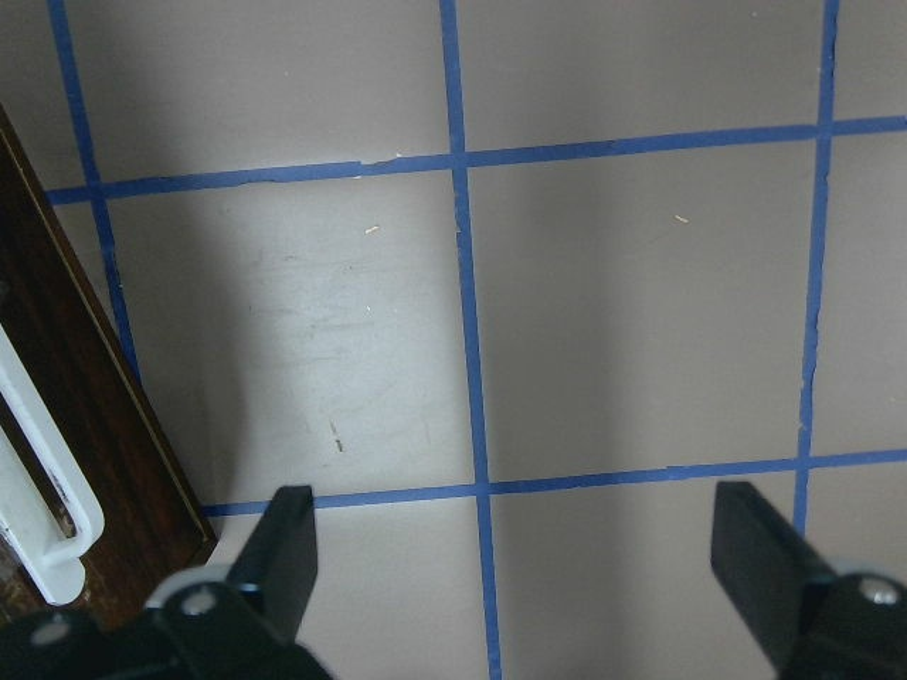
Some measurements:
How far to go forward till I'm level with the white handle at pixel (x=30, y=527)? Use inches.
about 5.3 inches
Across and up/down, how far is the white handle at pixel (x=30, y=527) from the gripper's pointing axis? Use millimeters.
220 millimeters to the left, then 82 millimeters down
